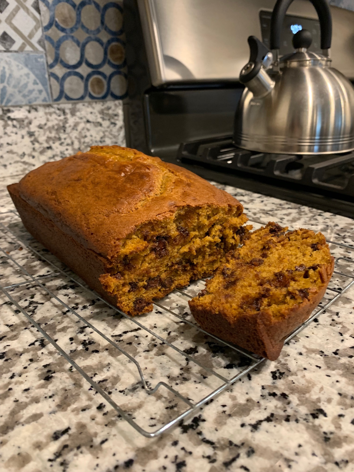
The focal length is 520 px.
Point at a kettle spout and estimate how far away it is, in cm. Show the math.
Location: (257, 69)
Edges: (254, 36), (258, 97)
Apparent size = √((258 − 254)² + (97 − 36)²) = 61 px
Real size ≈ 10.8 cm
Distance from the camera = focal length × real size ÷ apparent size = 520 × 10.8 ÷ 61 = 92.1 cm
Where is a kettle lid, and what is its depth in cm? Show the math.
Location: (303, 52)
Edges: (282, 55), (330, 59)
Apparent size = √((330 − 282)² + (59 − 55)²) = 48 px
Real size ≈ 8.9 cm
Distance from the camera = focal length × real size ÷ apparent size = 520 × 8.9 ÷ 48 = 96.4 cm
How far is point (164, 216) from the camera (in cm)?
66.2
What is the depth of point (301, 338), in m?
0.607
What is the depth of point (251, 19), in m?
1.131
